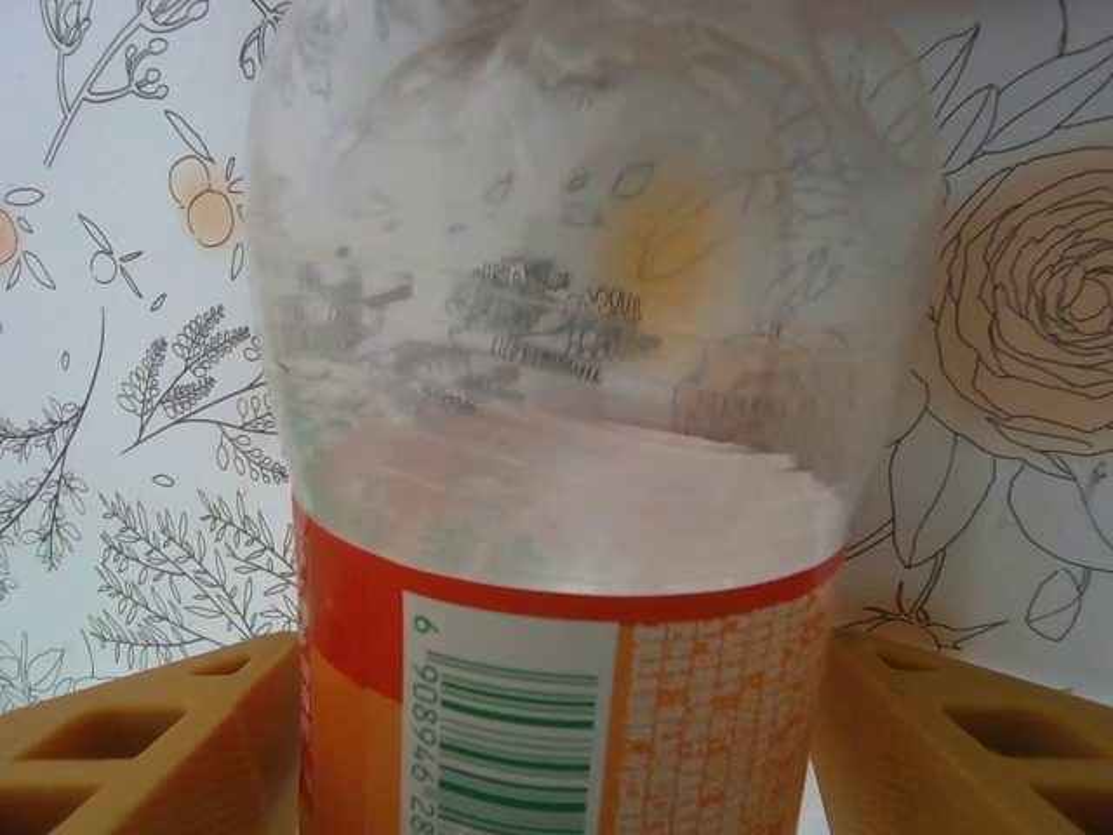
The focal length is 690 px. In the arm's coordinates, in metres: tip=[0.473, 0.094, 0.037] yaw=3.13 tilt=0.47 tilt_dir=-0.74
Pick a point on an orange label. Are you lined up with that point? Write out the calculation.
Orange label: at (473, 705)
Spot straight below the gripper: (562, 665)
Gap right in the picture: about 0.003 m
Gap up in the picture: about 0.013 m (as if seen from straight overhead; perspective puts the point's pixel below the landing spot)
Picture right, in the arm's axes = (cos(yaw), sin(yaw)) = (cos(3.13), sin(3.13)) = (-1.000, 0.012)
Picture up, in the arm's axes = (-sin(yaw), cos(yaw)) = (-0.012, -1.000)
Move = gap right * picture right + gap up * picture up = 0.003 * (-1.000, 0.012) + 0.013 * (-0.012, -1.000) = (-0.003, -0.013) m
Target = tip + move = (0.473, 0.094) + (-0.003, -0.013) = (0.470, 0.081) m
Distance to move = sqrt((-0.003)^2 + (-0.013)^2) = 0.013 m
Lined up (within 0.02 m)? 0.013 < 0.02, so yes
